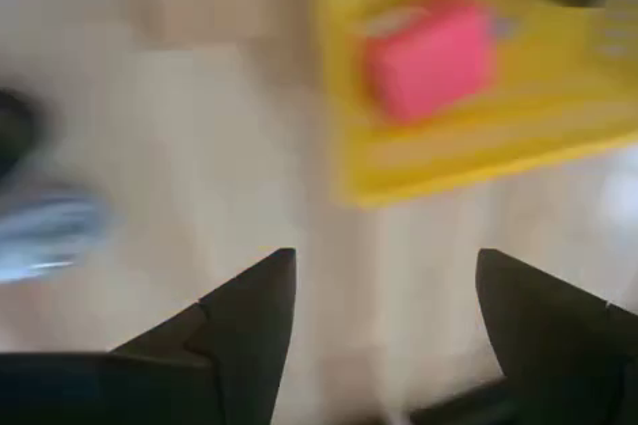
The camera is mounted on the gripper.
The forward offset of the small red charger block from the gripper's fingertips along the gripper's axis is 5.7 cm.
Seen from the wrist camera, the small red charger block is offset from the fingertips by 1.7 cm to the right.
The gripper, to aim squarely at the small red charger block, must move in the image up.
